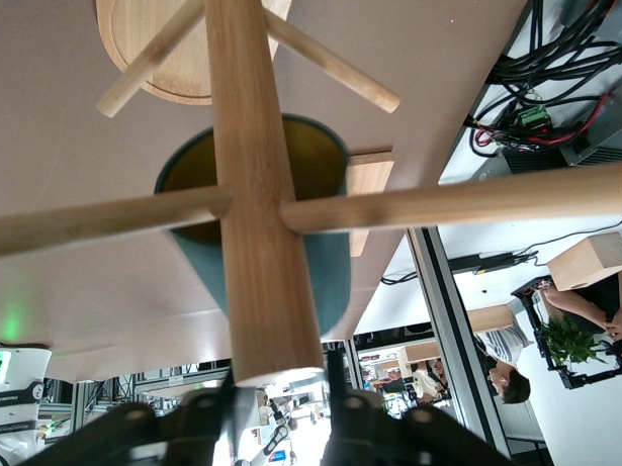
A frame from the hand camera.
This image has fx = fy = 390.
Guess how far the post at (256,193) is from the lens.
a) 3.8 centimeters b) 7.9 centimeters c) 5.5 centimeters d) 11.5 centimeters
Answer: d
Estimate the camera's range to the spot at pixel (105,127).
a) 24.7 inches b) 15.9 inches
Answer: b
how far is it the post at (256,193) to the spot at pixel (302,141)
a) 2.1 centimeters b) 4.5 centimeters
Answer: b
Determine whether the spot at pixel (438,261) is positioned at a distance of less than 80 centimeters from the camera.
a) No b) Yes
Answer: b
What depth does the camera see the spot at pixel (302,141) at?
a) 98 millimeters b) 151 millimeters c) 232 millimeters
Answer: b
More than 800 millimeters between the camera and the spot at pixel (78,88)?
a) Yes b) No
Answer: b
